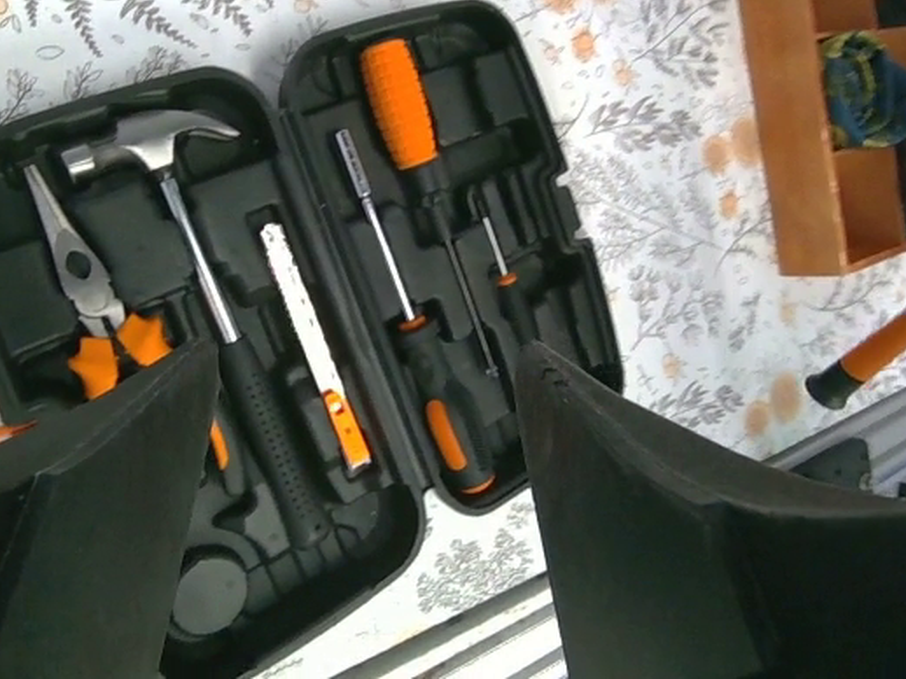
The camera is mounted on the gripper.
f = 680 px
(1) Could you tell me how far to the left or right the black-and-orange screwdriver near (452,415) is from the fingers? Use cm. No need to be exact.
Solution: Right by 4 cm.
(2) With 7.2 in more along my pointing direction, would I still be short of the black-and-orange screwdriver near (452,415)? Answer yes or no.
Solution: No.
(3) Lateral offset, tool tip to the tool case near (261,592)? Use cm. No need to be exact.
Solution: Left by 5 cm.
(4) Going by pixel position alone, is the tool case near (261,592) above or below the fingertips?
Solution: Below.
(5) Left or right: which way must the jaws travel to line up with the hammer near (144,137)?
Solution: Left.
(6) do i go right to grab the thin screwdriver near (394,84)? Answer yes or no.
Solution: Yes.
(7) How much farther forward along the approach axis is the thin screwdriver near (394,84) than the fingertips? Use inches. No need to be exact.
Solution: 8 in.
